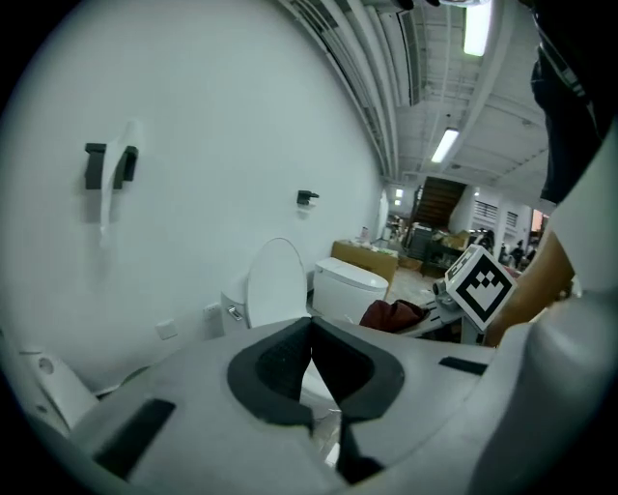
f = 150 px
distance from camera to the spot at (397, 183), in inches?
The depth is 167.8 in.
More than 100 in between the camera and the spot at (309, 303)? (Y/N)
N
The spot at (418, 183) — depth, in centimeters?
Maybe 381.9 cm.
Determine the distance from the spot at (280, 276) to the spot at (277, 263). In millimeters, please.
Best guess: 57 mm.
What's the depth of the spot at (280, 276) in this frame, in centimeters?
Roughly 60.3 cm.
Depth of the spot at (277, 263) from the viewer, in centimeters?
Maybe 59.0 cm.
